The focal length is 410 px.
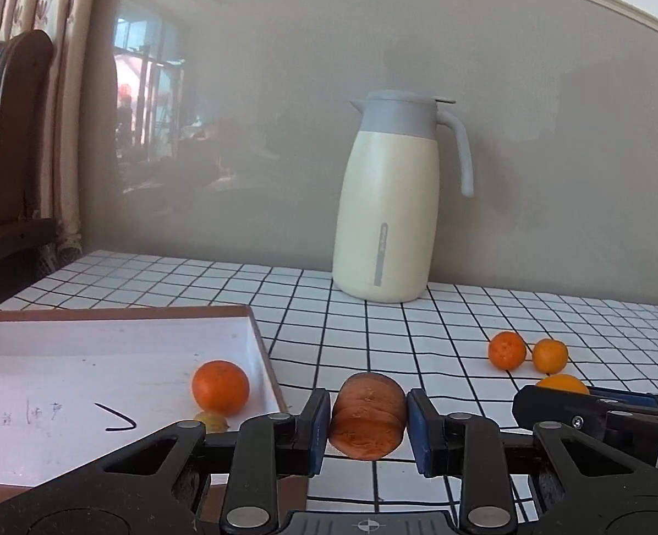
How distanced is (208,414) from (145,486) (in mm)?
195

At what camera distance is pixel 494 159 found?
59.2cm

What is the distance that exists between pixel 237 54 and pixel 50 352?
0.502 metres

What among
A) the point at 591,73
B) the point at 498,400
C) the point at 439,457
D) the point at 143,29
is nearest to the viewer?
the point at 439,457

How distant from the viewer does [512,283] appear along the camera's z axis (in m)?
0.639

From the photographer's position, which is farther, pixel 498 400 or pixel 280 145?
pixel 280 145

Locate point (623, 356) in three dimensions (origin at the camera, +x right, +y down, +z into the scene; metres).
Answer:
(0.362, 0.105, 0.405)

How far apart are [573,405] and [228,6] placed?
2.275 feet

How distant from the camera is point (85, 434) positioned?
233mm

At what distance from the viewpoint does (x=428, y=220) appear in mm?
512

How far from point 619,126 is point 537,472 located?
716 millimetres

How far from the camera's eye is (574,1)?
1.643ft

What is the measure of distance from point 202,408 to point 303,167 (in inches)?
17.17

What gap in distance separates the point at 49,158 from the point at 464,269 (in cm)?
74.5

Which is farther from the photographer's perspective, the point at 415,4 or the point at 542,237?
the point at 542,237

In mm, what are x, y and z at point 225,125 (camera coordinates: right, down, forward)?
(-166, -226, 613)

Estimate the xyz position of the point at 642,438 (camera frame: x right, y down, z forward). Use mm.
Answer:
(77, 42, 73)

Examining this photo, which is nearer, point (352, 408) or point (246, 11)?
point (352, 408)

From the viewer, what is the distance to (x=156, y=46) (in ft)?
1.907

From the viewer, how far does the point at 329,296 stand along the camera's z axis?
53.0 centimetres

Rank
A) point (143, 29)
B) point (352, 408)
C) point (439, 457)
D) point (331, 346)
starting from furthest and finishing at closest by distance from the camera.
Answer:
point (143, 29), point (331, 346), point (352, 408), point (439, 457)

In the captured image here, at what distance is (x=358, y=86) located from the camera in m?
0.582

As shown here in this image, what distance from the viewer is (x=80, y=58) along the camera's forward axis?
0.560m
